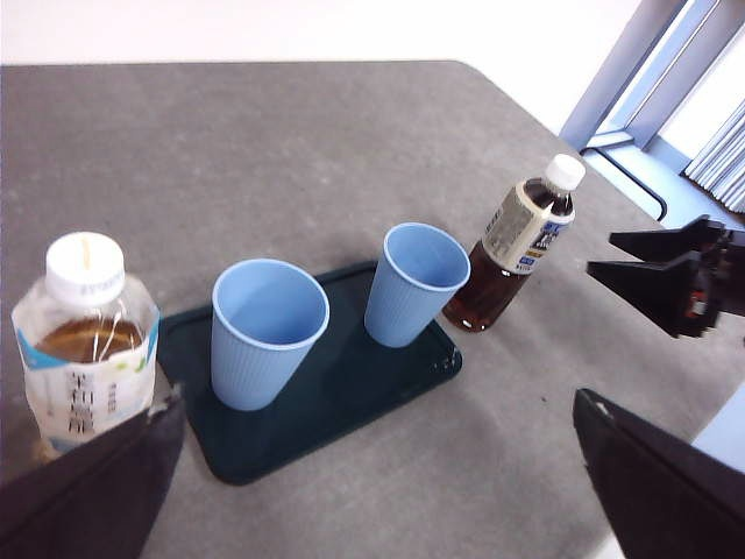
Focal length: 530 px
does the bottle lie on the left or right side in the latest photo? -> right
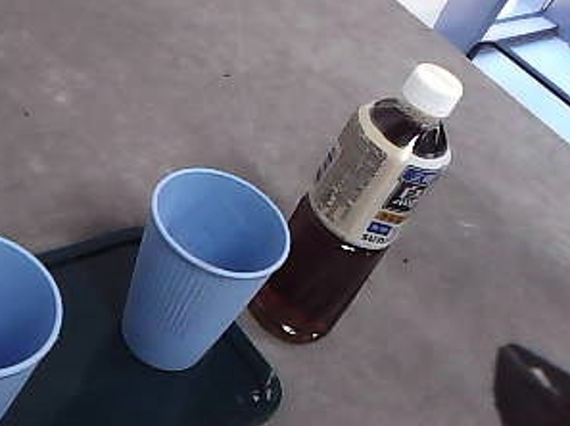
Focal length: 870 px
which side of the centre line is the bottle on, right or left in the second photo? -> right
